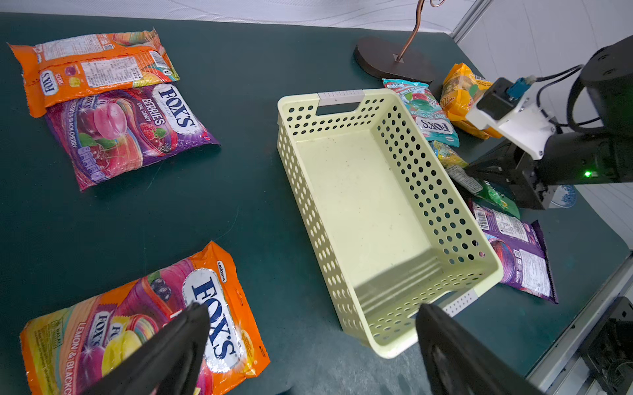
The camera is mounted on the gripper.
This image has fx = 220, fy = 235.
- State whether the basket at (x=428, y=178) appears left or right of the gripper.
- right
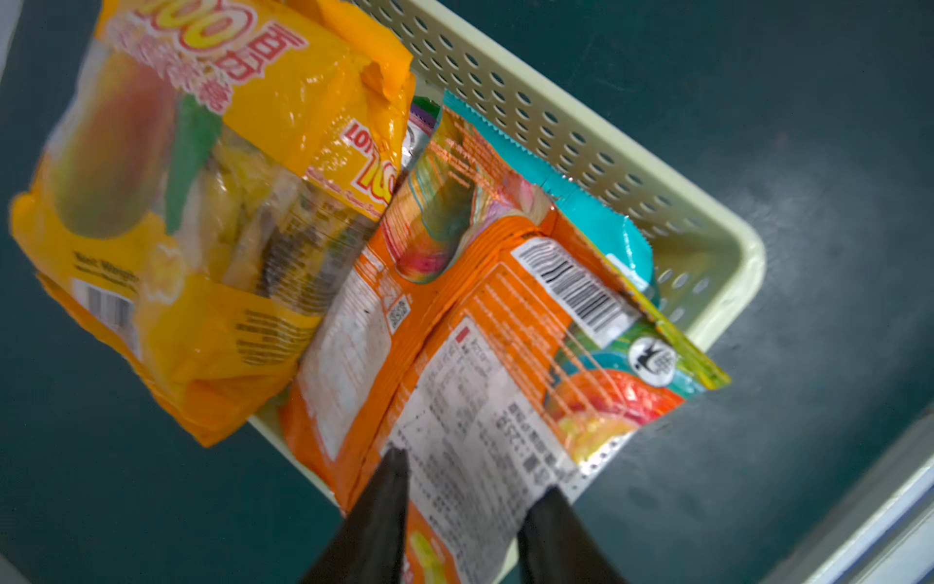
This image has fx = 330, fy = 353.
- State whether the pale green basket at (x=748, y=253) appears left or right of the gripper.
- right
